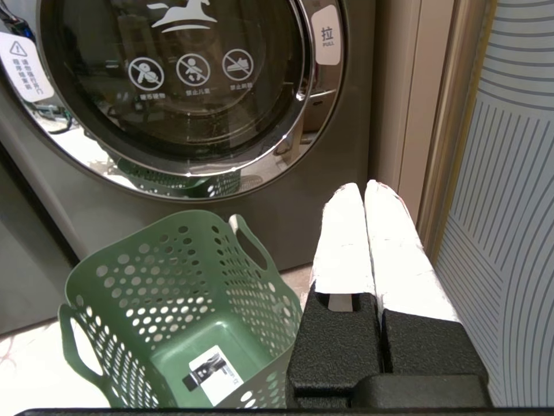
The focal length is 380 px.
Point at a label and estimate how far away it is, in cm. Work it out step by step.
Position in the image: (16, 49)
Opposite edges: (6, 72), (38, 58)
Apparent size = sqrt((38 - 6)^2 + (72 - 58)^2) = 35 px
Actual size ≈ 5.0 cm
Distance = focal length * actual size / apparent size = 380 * 5.0 / 35 = 54.3 cm
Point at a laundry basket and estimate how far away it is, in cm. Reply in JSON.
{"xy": [185, 312], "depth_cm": 82.3}
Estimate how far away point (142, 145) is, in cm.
66.5
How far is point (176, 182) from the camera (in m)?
0.715
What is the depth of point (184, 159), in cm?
70.4
